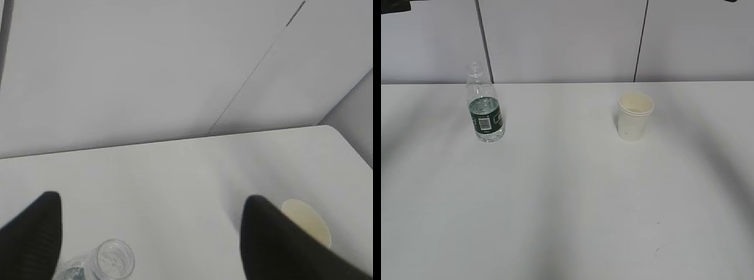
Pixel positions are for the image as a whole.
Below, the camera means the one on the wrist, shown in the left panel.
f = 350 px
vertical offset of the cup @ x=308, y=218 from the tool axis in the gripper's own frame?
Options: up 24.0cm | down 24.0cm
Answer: down 24.0cm
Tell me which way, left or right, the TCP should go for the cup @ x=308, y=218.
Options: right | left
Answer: right
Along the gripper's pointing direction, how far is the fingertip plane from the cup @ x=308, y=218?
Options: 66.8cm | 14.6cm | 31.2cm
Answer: 31.2cm
